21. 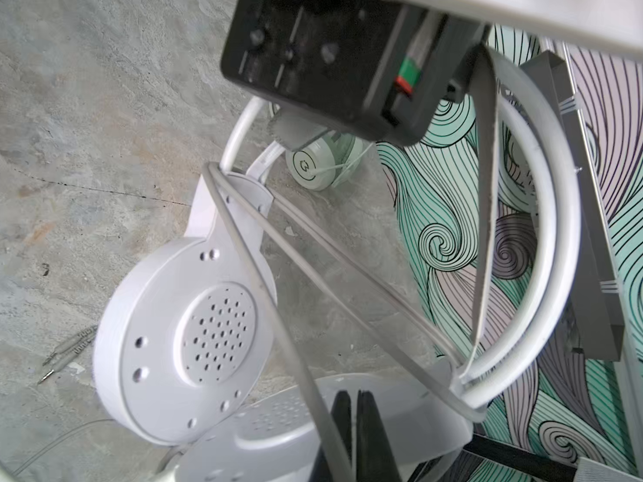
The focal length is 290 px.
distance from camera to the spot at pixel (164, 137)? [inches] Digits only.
17.4
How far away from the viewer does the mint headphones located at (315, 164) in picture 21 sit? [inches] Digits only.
19.5
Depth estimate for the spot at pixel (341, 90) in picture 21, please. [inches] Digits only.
2.8
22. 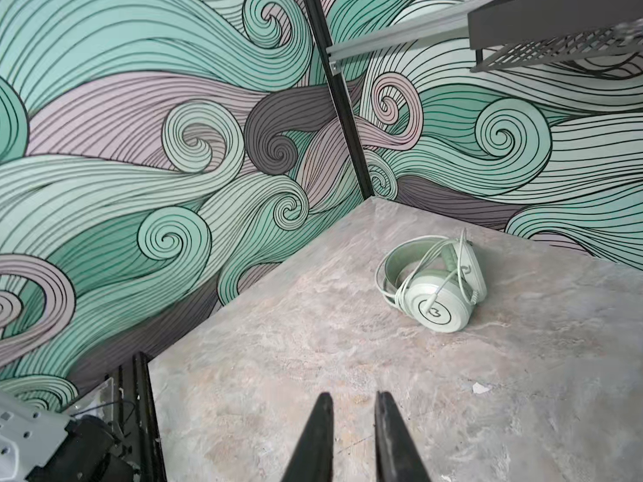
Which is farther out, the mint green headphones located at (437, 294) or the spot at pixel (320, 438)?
mint green headphones located at (437, 294)
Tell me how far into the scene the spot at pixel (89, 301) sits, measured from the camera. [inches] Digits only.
26.6
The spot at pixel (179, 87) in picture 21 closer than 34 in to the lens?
Yes
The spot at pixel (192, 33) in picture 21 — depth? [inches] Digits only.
19.3
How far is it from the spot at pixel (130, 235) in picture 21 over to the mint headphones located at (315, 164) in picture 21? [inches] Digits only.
10.9
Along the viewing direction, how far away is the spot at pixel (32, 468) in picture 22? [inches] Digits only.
14.6
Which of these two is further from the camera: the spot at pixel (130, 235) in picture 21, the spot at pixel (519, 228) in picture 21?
spot at pixel (519, 228) in picture 21
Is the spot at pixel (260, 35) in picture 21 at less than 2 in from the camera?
No
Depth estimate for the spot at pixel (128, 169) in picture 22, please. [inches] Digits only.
25.4
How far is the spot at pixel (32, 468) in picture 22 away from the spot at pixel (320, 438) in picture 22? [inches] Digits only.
18.7
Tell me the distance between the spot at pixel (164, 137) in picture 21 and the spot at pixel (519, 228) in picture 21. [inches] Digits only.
24.9
